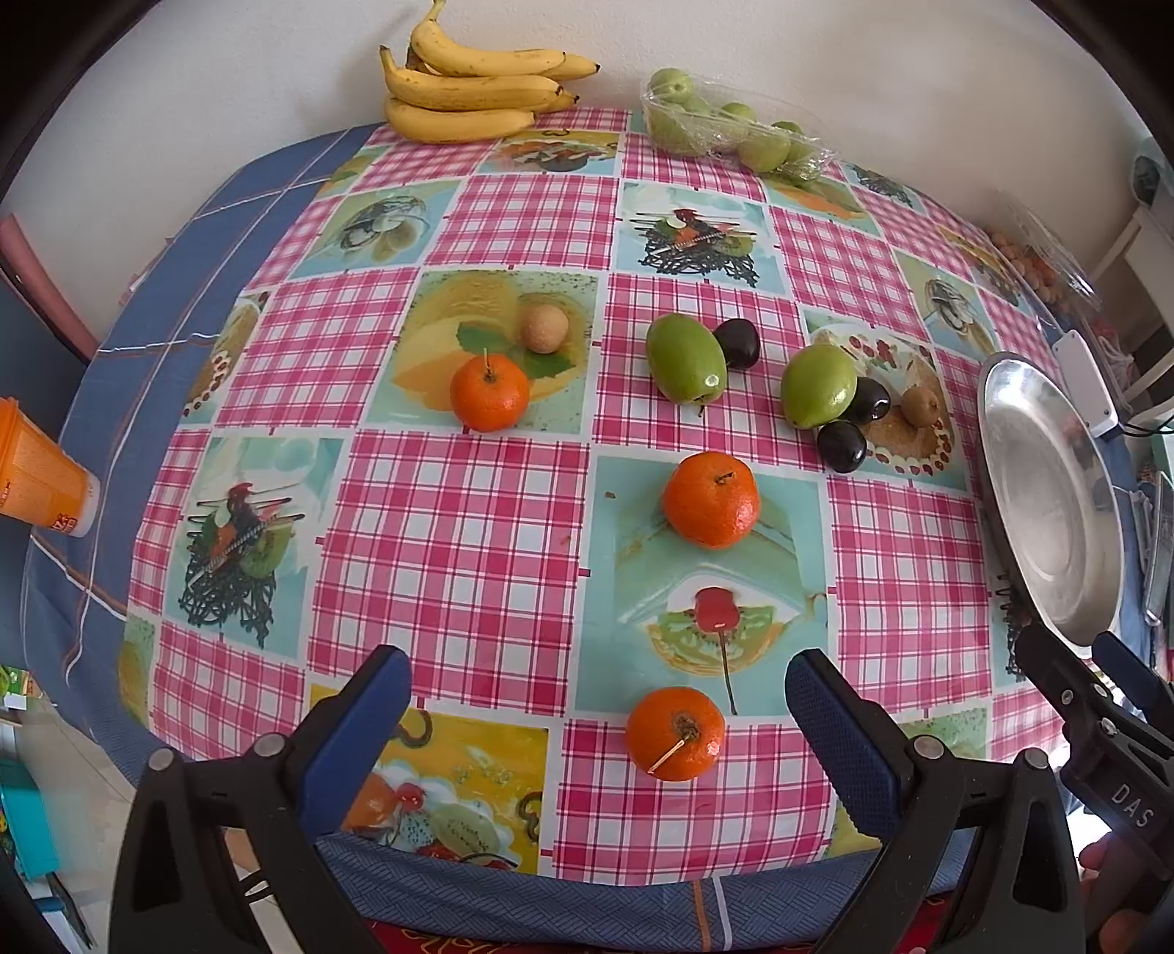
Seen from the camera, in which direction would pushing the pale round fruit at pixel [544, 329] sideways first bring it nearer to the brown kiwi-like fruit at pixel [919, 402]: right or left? right
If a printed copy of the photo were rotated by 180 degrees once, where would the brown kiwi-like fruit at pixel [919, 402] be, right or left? left
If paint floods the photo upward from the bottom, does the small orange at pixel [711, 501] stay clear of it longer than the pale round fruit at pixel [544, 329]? no
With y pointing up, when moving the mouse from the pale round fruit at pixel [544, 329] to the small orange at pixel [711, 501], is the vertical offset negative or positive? negative
